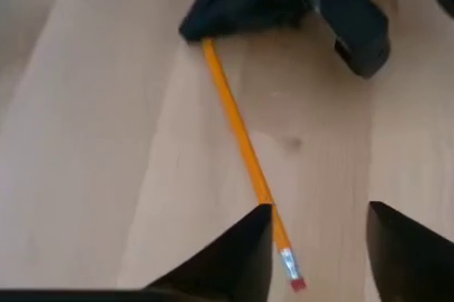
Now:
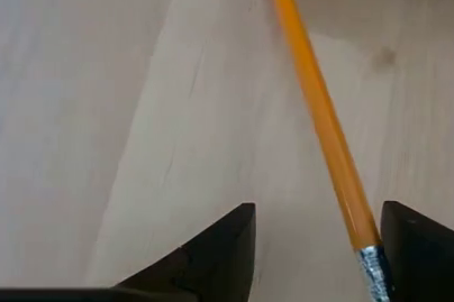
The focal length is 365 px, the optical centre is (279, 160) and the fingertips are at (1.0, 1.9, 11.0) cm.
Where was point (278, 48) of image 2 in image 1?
[230, 142]
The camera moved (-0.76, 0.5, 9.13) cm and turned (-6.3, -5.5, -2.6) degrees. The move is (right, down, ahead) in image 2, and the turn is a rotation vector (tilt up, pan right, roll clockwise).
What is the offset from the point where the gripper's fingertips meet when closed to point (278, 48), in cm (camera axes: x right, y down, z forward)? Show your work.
Same point in image 1: (230, 142)
Lens distortion: small
Corrected for the turn = (230, 142) rotated by (6.3, 5.5, 2.6) degrees = (267, 100)
Shift in y = 100 - 48 = 52 px
Pixels from centre = 100 - 160 = -60 px
Depth = (focal length * move down - pixels from centre * move ahead) / shift = (365 * 0.5 - (-60) * 9.13) / 52 = (182.5 - (-547.8)) / 52 = 730.3 / 52 = 14.0 cm
Right of the camera = (x - centre x) * depth / focal length = (278 - 279) * 14.0 / 365 = 0.0 cm
Down from the camera = (y - centre y) * depth / focal length = (48 - 160) * 14.0 / 365 = -4.3 cm
From the fingertips = (right, down, depth) - fingertips = (0.0, -4.3, 14.0) - (1.0, 1.9, 11.0) = (-1.0, -6.2, 3.0) cm
Between the fingers? no
